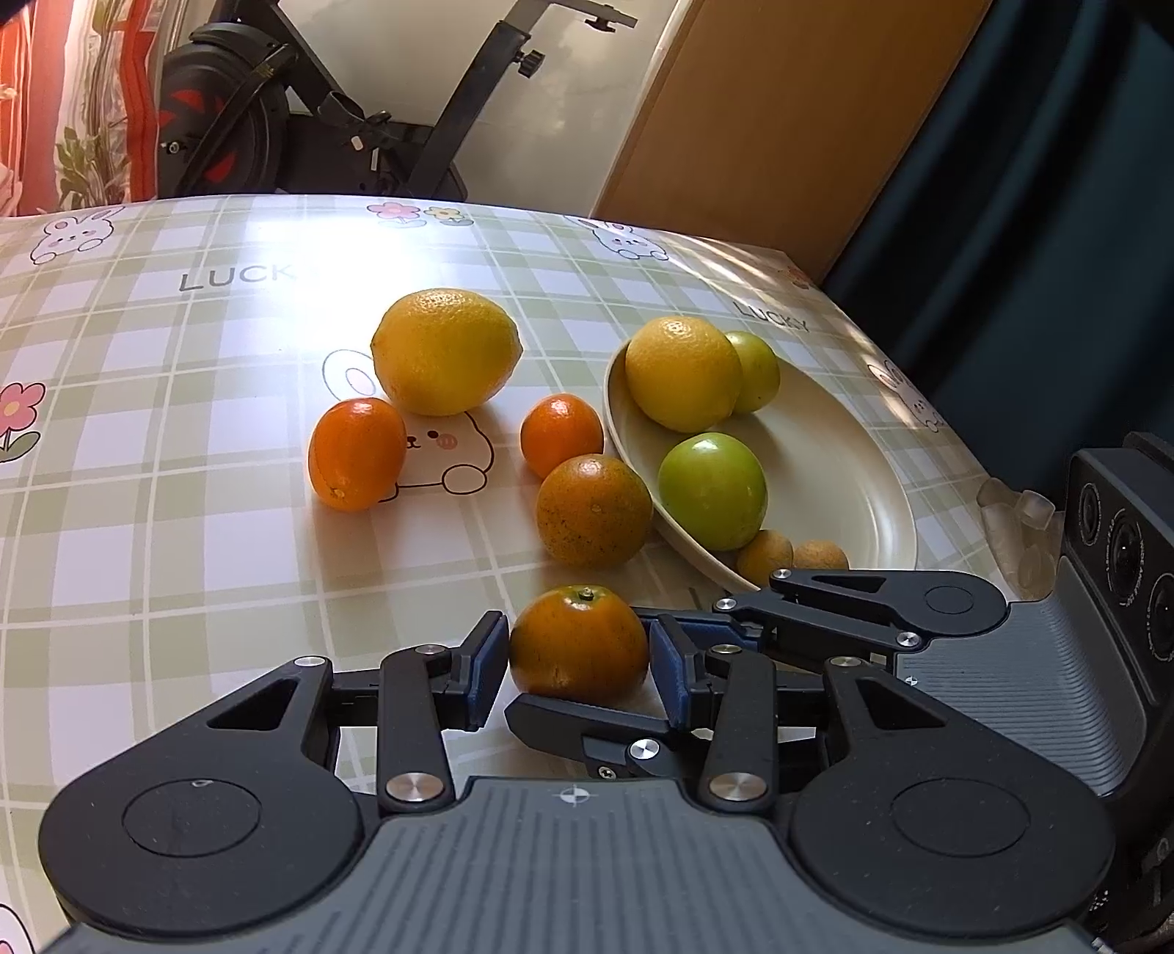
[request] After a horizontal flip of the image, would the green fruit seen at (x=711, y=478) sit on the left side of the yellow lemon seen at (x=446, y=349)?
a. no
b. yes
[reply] b
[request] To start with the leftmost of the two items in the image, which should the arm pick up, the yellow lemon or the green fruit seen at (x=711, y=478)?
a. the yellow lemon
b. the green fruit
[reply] a
